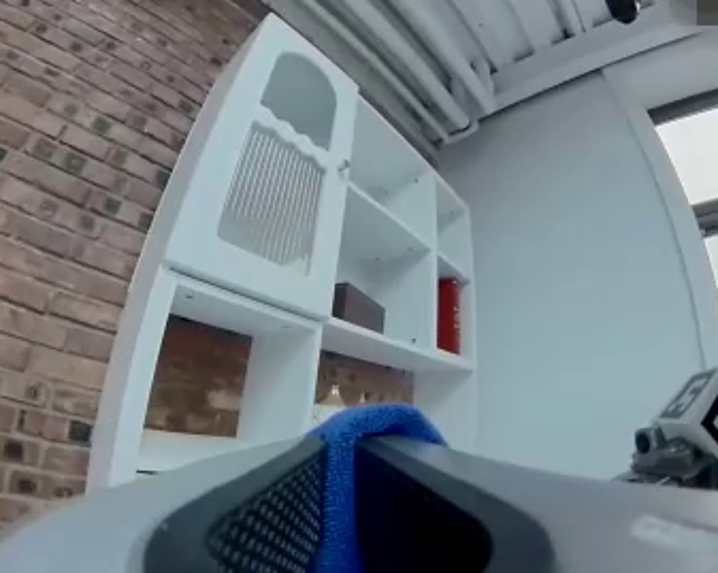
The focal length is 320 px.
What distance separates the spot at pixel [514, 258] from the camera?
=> Judging by eye, the spot at pixel [514, 258] is 1.42m from the camera.
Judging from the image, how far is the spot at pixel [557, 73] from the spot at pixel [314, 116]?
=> distance from the spot at pixel [557, 73] to the spot at pixel [314, 116] is roughly 1.52m
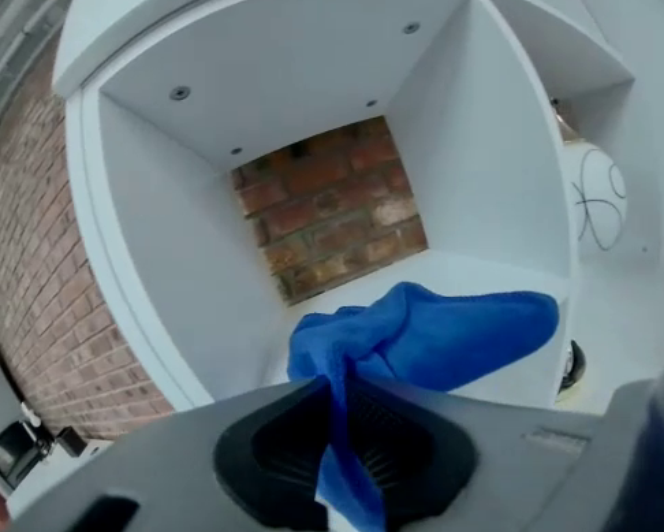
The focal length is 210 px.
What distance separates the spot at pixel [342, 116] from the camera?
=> Judging by eye, the spot at pixel [342, 116] is 0.25m from the camera.
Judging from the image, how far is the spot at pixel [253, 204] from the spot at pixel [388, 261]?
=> distance from the spot at pixel [253, 204] to the spot at pixel [388, 261] is roughly 0.29m
